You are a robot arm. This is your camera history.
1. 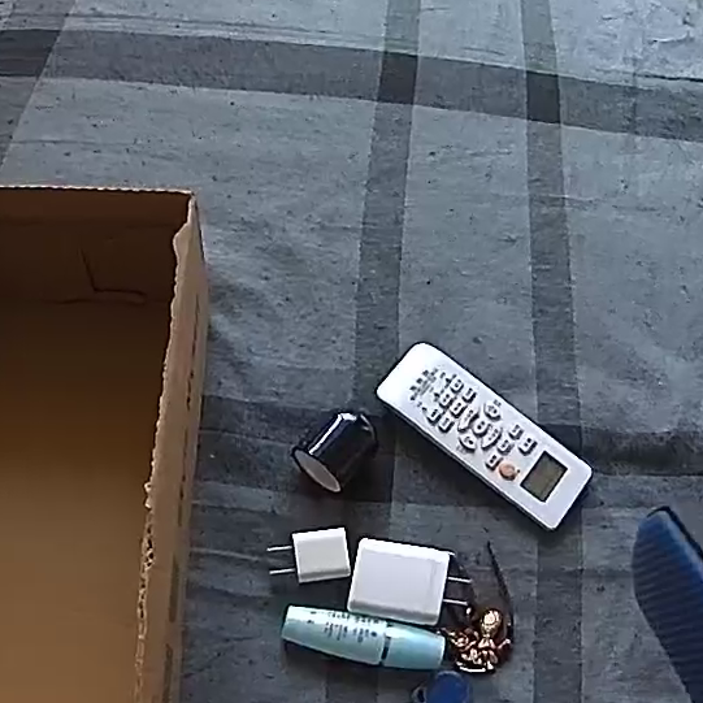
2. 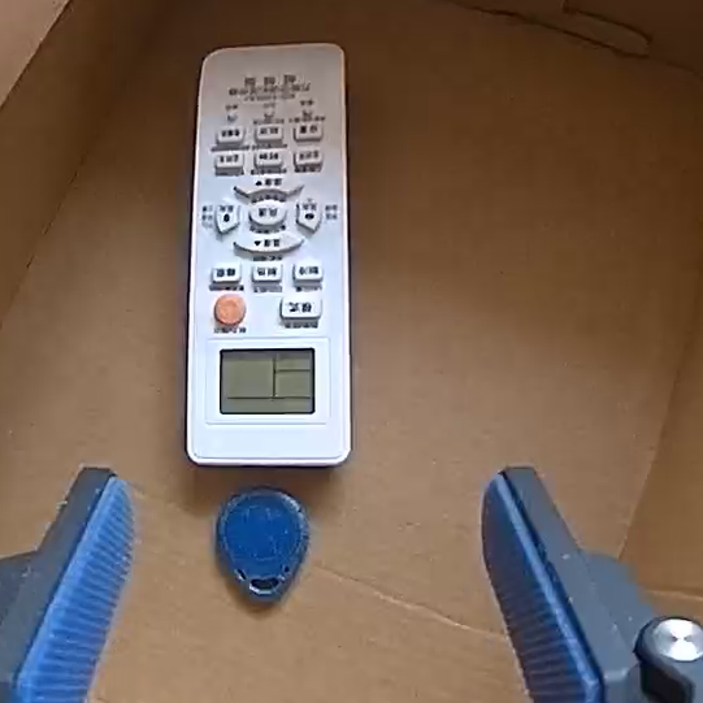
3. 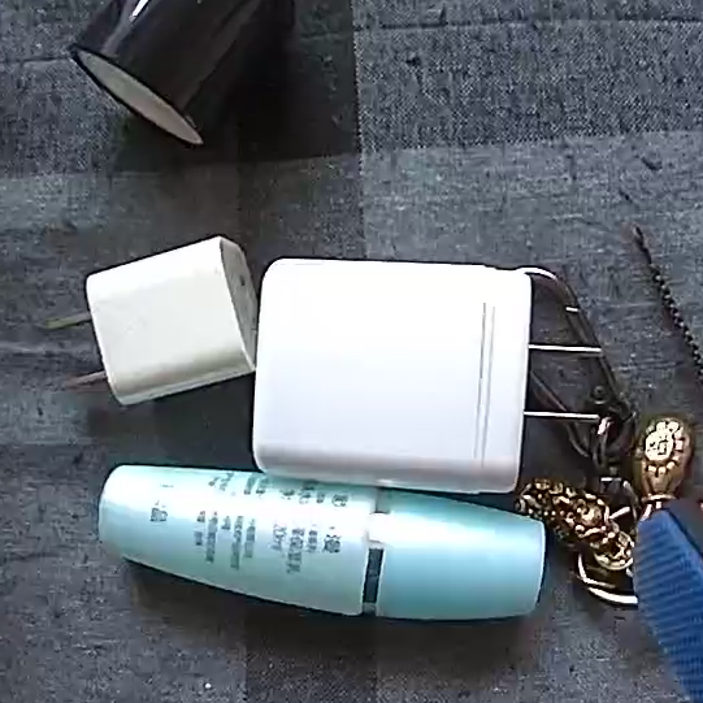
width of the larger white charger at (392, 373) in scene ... 1.9 inches.
